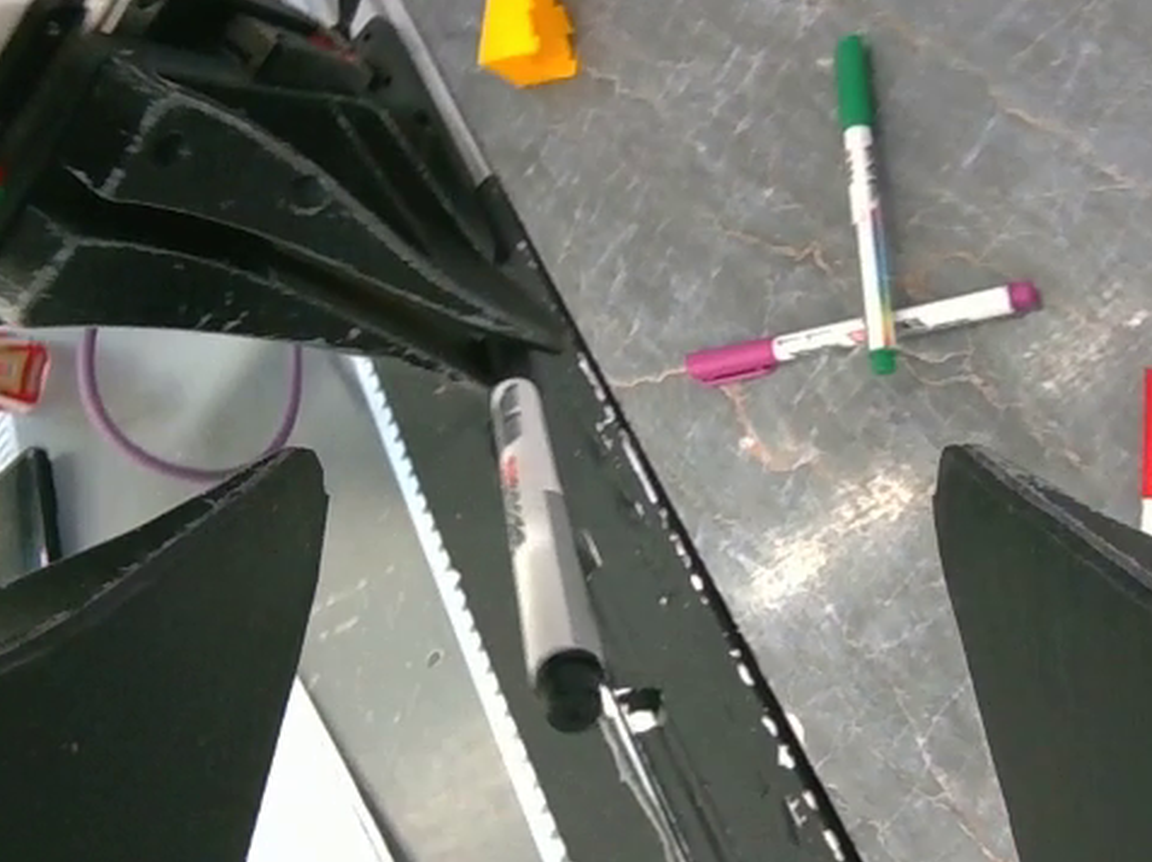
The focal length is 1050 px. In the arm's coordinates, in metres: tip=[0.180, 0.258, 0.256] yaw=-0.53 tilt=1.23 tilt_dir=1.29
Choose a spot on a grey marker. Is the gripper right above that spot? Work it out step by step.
Grey marker: pixel (563, 641)
Where the gripper would land: (1062, 554)
Error right in the image ≈ -0.013 m
Error up in the image ≈ -0.025 m
Image right, in the arm's axes = (cos(yaw), sin(yaw)) = (cos(-0.53), sin(-0.53)) = (0.863, -0.506)
Image up, in the arm's axes = (-sin(yaw), cos(yaw)) = (0.506, 0.863)
Move = error right × image right + error up × image up = -0.013 × (0.863, -0.506) + (-0.025) × (0.506, 0.863) = (-0.024, -0.015) m
New position = tip + move = (0.180, 0.258) + (-0.024, -0.015) = (0.156, 0.243) m
Length of the move = √((-0.024)² + (-0.015)²) = 0.028 m
Lined up (within 0.02 m)? 0.028 ≥ 0.02, so no
